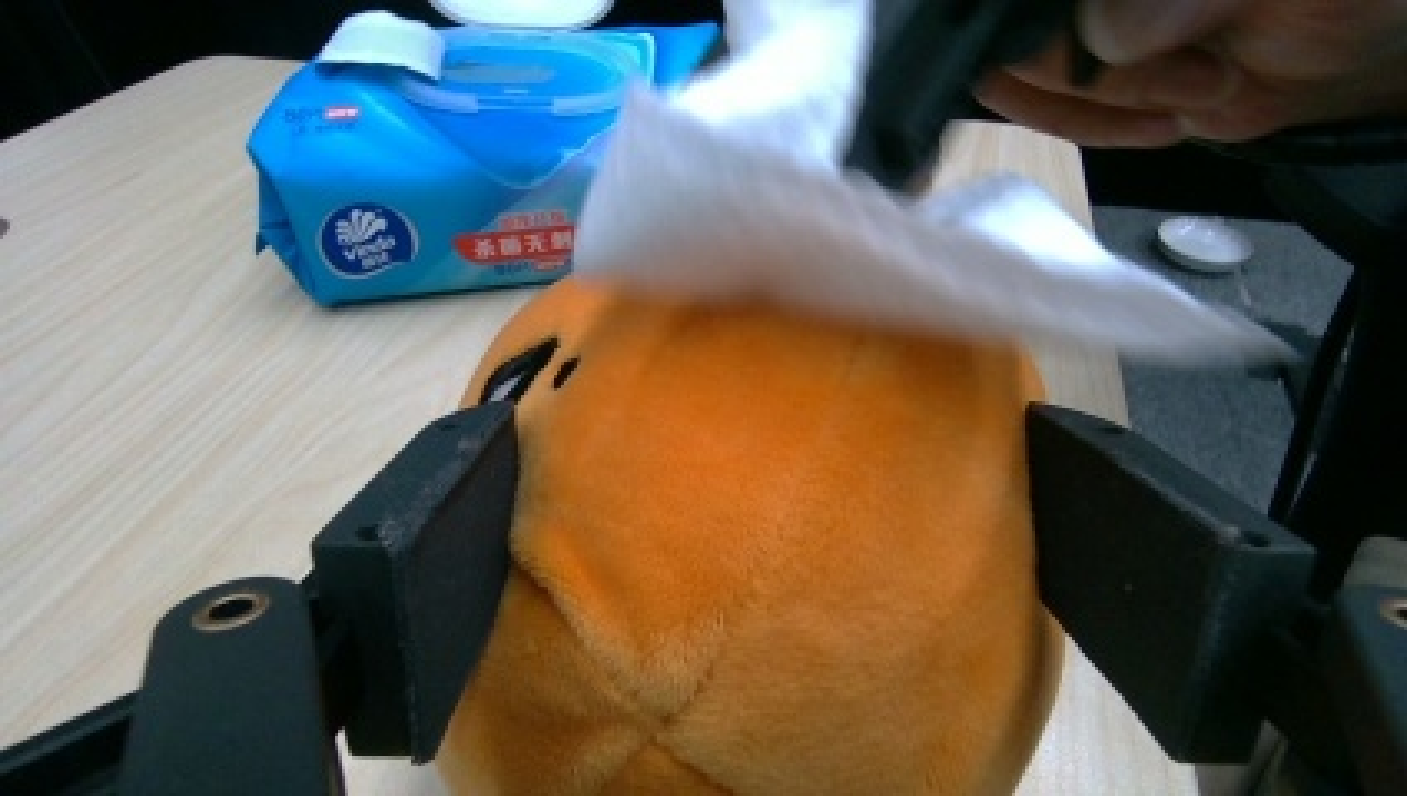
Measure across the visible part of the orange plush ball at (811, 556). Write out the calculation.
Actual span ≈ 6.3 cm
Edge pixels: (512, 535), (1032, 573)
Apparent span = √((1032 − 512)² + (573 − 535)²) = 521 px
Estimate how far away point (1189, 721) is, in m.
0.064
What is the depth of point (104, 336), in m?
0.279
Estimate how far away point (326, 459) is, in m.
0.230
